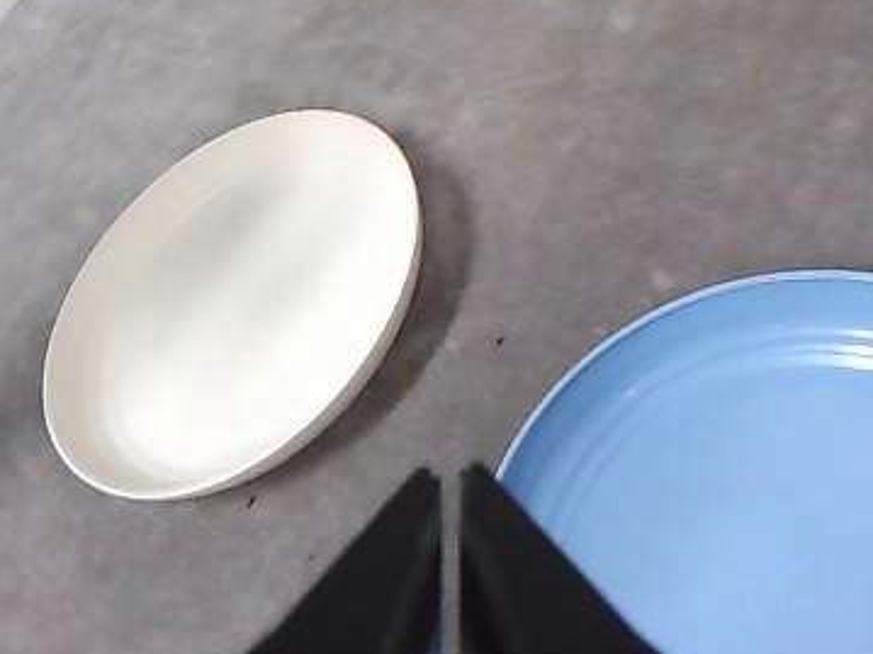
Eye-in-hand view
Would the gripper have to move left or right to meet the white plate near (239, 302)?
1) right
2) left
Answer:
2) left
Check whether the blue plate near (866, 504) sits less than 4 inches away from the jaw tips.
1) Yes
2) No
Answer:
2) No
Looking at this photo, what's the depth of the white plate near (239, 302)?
1) 29 inches
2) 20 inches
Answer:
2) 20 inches
